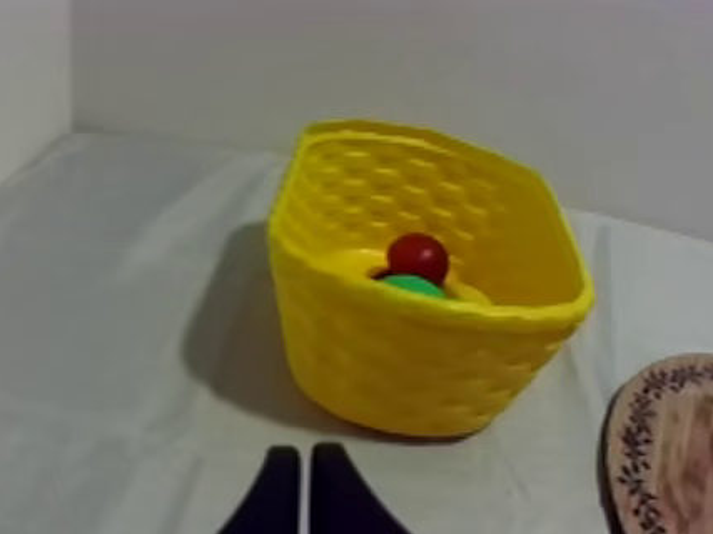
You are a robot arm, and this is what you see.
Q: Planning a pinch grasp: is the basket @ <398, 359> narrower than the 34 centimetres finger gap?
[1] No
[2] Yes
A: 2
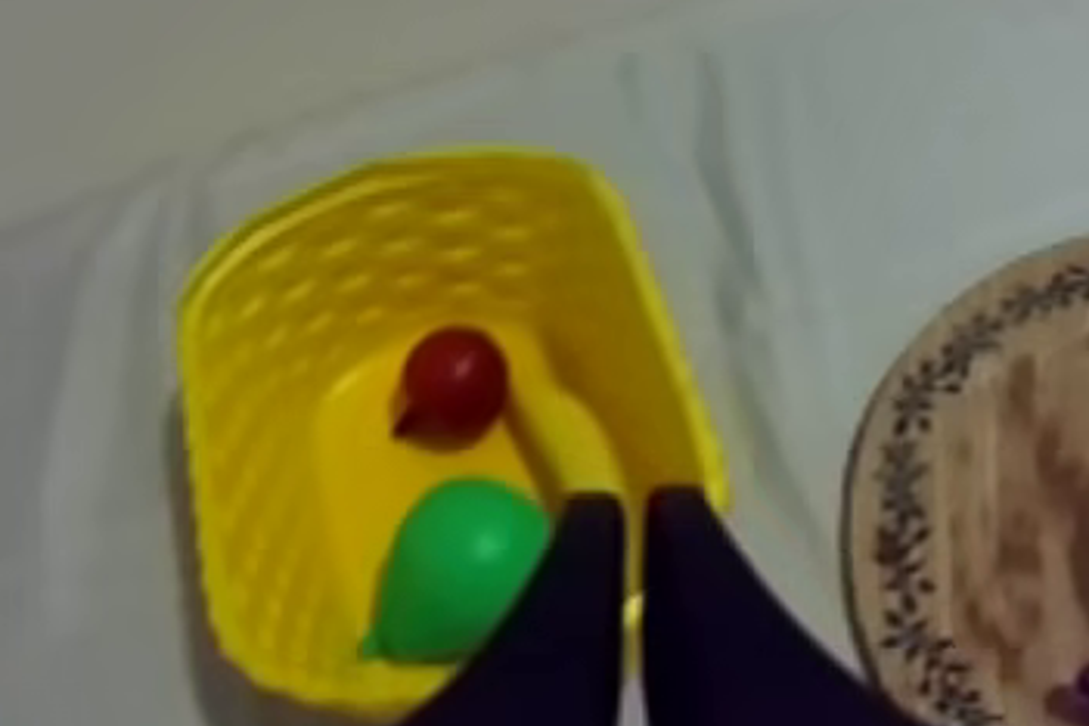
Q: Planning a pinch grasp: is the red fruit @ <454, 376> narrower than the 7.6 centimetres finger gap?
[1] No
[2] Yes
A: 2
